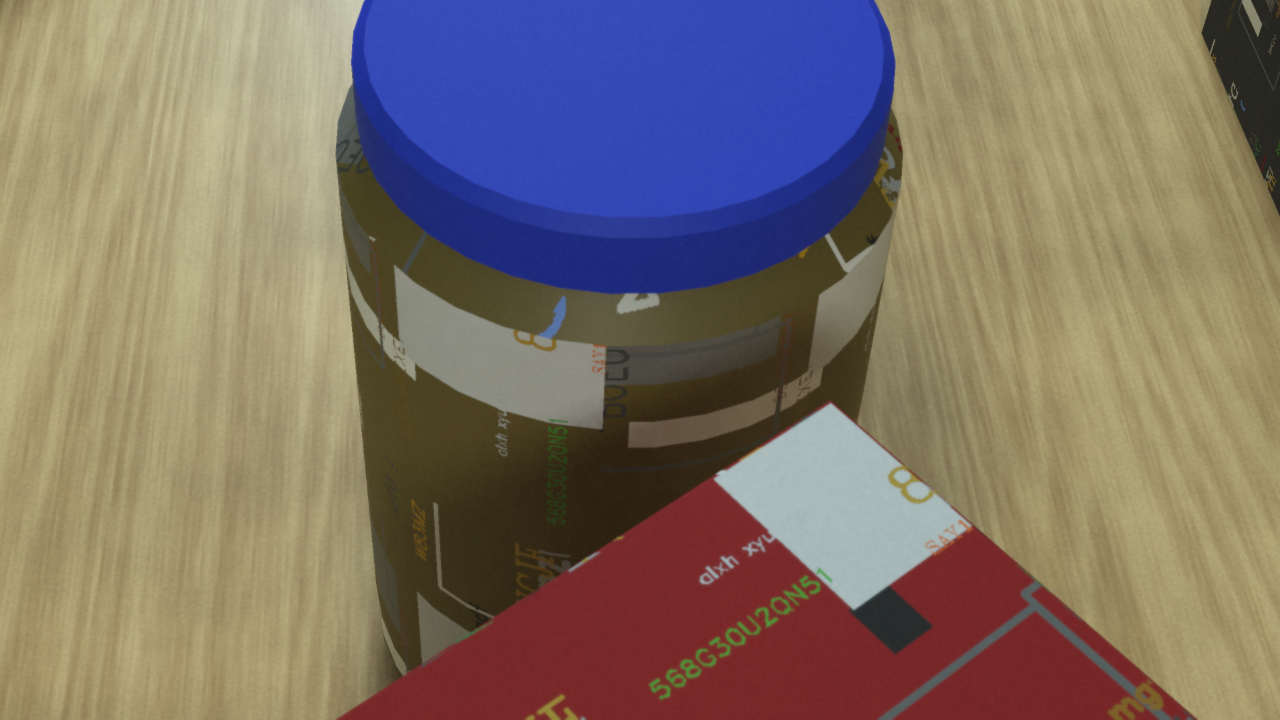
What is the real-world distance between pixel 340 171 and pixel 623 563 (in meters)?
0.12

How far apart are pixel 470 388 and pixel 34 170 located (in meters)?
0.23

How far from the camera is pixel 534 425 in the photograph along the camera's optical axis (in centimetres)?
30.8

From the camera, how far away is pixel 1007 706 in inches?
8.09

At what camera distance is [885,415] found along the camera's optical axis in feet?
1.48

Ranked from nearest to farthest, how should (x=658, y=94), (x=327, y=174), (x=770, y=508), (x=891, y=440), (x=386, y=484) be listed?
(x=770, y=508), (x=658, y=94), (x=386, y=484), (x=891, y=440), (x=327, y=174)

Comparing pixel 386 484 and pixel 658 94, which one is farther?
pixel 386 484

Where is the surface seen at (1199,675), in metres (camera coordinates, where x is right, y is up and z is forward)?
(0.111, -0.063, 0.410)

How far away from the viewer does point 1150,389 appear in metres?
0.46

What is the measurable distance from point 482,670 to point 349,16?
35.7cm

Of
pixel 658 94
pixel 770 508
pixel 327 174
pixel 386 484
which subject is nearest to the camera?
pixel 770 508

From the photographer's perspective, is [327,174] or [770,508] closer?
[770,508]

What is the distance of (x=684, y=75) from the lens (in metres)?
0.30

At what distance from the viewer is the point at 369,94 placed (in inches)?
11.71

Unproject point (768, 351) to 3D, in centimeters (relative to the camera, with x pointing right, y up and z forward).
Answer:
(1.9, 0.1, 30.3)

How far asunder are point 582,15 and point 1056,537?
0.18m

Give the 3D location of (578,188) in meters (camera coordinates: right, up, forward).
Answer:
(-0.008, 0.024, 0.285)

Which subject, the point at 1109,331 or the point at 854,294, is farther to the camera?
the point at 1109,331

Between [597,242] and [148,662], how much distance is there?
16.8 centimetres

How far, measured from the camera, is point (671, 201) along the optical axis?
0.28 meters

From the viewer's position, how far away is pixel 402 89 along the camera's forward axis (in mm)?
297

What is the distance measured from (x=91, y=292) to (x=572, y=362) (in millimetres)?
207

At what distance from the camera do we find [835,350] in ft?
1.04
